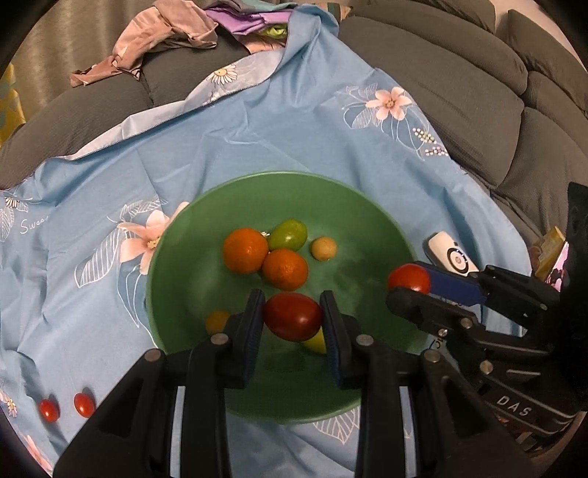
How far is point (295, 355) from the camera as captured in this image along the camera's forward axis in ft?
0.58

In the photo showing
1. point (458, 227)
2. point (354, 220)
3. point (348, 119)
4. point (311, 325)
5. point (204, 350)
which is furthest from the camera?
point (348, 119)

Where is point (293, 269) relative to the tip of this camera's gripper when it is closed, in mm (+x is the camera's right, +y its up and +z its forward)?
(-1, 10, 63)

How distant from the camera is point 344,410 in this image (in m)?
0.10

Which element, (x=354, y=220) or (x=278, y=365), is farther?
(x=354, y=220)

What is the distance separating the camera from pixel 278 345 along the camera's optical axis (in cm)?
18.4

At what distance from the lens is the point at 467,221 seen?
0.27 meters

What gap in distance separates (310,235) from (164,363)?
0.662 feet

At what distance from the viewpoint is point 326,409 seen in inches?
3.87

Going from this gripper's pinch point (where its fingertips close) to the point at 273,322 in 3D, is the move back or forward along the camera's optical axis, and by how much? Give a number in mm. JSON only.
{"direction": "back", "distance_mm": 27}

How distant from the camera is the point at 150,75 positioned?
319 mm

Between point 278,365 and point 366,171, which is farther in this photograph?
point 366,171

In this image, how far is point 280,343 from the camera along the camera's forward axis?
0.607ft

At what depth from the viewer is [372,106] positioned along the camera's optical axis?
0.45m

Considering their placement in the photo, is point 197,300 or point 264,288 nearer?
point 197,300

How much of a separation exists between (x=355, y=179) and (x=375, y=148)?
144mm

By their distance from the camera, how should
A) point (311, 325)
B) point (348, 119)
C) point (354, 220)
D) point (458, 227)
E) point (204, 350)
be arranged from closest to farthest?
point (204, 350)
point (311, 325)
point (354, 220)
point (458, 227)
point (348, 119)

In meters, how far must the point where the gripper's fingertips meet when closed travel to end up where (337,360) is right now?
0.06

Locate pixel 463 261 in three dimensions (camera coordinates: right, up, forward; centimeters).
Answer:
(22.8, -2.8, 24.1)

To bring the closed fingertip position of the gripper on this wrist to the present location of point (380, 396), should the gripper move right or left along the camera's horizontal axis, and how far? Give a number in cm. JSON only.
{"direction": "right", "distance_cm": 2.5}

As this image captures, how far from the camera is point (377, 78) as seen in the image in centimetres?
44.5

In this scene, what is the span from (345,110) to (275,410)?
1.828 feet

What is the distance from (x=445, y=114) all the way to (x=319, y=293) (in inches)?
22.11

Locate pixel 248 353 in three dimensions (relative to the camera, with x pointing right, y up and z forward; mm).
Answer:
(-17, -42, 75)

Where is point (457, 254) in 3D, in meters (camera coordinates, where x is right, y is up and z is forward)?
(0.220, -0.019, 0.247)

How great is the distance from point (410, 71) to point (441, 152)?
283mm

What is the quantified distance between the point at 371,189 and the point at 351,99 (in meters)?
0.31
